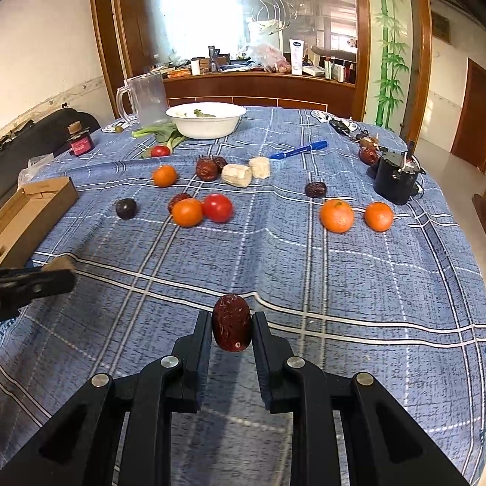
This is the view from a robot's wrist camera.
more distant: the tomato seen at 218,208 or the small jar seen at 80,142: the small jar
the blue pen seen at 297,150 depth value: 13 inches
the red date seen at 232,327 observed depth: 4 inches
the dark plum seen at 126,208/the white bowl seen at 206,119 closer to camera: the dark plum
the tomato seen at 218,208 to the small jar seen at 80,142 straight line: 19 inches
